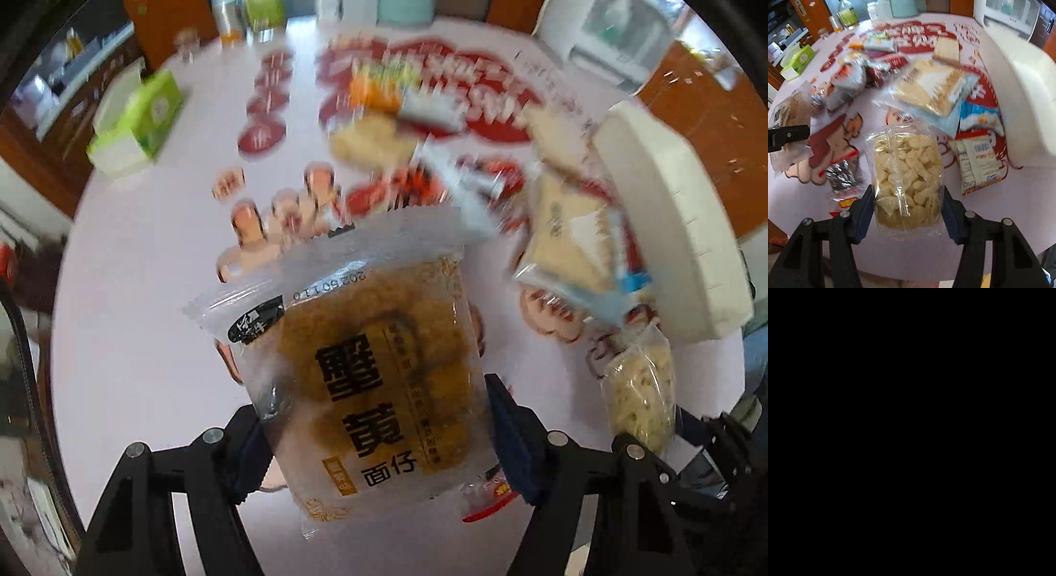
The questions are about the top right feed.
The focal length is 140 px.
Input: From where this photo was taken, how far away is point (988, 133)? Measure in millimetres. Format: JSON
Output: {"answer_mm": 185}
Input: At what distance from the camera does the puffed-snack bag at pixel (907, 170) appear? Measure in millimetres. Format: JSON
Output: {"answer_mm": 102}
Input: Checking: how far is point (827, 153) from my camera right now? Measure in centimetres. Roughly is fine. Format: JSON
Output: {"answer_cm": 19}
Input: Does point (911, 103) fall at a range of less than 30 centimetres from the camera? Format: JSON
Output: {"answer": true}
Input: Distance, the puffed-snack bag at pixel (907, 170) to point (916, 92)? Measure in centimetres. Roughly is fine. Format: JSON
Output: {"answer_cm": 12}
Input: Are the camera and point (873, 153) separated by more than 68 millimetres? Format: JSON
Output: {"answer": true}
